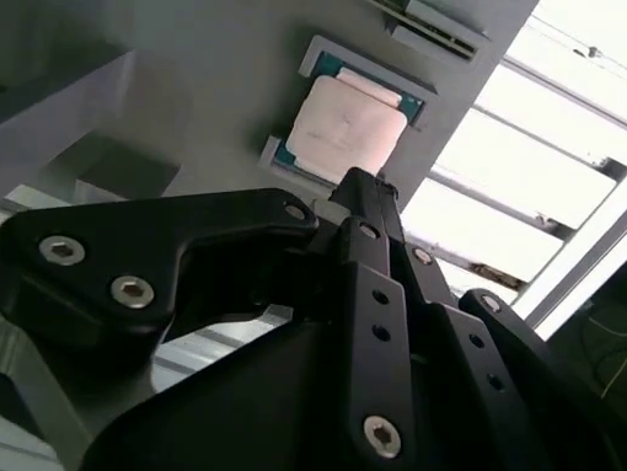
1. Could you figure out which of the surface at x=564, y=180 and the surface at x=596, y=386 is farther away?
The surface at x=596, y=386.
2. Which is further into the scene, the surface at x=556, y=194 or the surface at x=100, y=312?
The surface at x=556, y=194.
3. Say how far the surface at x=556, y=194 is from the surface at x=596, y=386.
1.529 metres.
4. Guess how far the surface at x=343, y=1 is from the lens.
0.192 metres.
